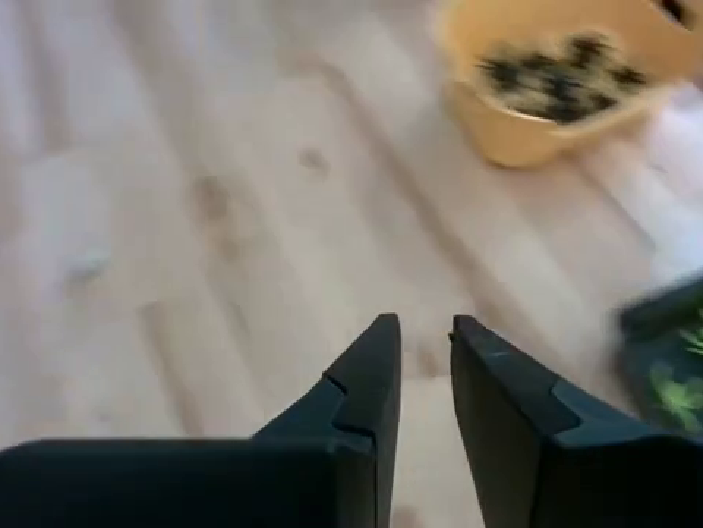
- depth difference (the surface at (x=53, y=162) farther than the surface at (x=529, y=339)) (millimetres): 72
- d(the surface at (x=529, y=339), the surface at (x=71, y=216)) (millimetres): 277
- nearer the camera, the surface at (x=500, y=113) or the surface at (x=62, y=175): surface at (x=500, y=113)
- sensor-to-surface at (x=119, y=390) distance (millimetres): 254
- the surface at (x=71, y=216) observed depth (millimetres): 300
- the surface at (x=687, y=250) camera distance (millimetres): 257
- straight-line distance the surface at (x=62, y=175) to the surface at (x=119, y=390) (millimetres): 148
